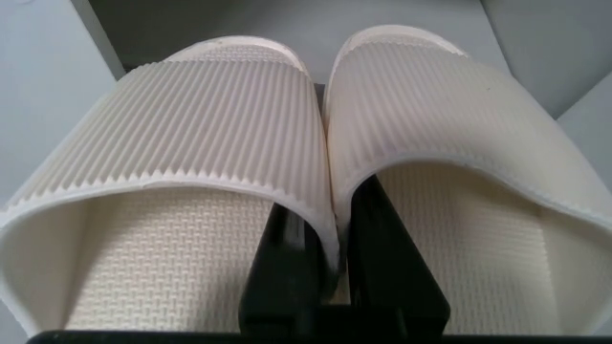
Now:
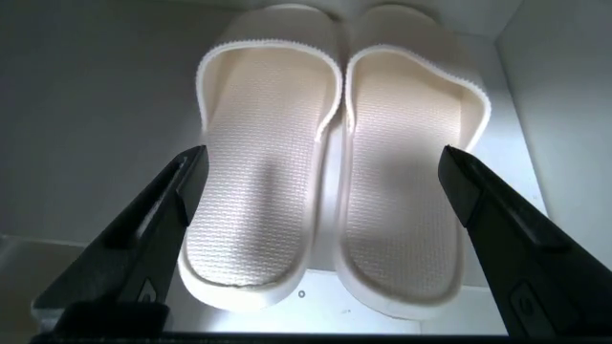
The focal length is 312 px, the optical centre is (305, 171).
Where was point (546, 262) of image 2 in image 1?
on the gripper
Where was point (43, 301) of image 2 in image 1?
on the gripper
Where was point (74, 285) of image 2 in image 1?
on the gripper
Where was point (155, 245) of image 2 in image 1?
on the gripper
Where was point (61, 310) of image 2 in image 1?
on the gripper
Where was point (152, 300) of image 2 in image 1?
on the gripper
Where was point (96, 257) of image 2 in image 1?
on the gripper
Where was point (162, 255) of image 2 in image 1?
on the gripper
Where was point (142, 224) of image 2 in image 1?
on the gripper
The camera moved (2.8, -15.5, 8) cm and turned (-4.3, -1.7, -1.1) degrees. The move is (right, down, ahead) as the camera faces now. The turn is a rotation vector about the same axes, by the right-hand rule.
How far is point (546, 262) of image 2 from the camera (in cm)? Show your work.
Same point in image 1: it moves with the camera, so can't triangulate
Depth by eye ≈ 7.1 cm
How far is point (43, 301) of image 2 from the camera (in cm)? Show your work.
Same point in image 1: it moves with the camera, so can't triangulate
Depth by eye ≈ 6.1 cm
